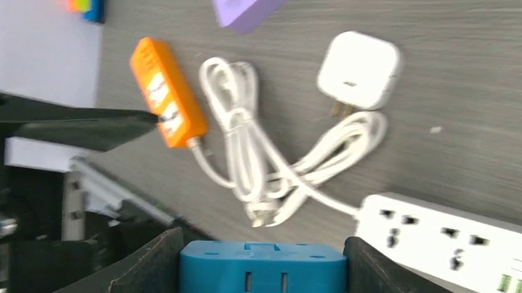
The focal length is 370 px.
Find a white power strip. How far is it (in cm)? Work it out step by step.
Pixel: (521, 265)
Opposite edges: (472, 290), (490, 219)
Span in pixels = sqrt((490 - 472)^2 + (290 - 219)^2) = 73 px
Actual span: about 5.1 cm
Distance = focal length * actual span / span in pixels = 370 * 5.1 / 73 = 25.8 cm
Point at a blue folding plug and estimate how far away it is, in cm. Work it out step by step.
Pixel: (238, 274)
Opposite edges: (179, 271), (346, 277)
Span in pixels = sqrt((346 - 179)^2 + (277 - 271)^2) = 167 px
Actual span: about 6.0 cm
Distance = focal length * actual span / span in pixels = 370 * 6.0 / 167 = 13.3 cm
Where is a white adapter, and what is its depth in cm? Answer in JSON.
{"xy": [357, 75], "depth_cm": 31.7}
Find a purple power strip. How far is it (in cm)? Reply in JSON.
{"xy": [236, 16], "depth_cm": 38.3}
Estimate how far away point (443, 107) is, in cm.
29.0
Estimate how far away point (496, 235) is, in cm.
24.7
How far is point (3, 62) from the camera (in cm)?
58.6
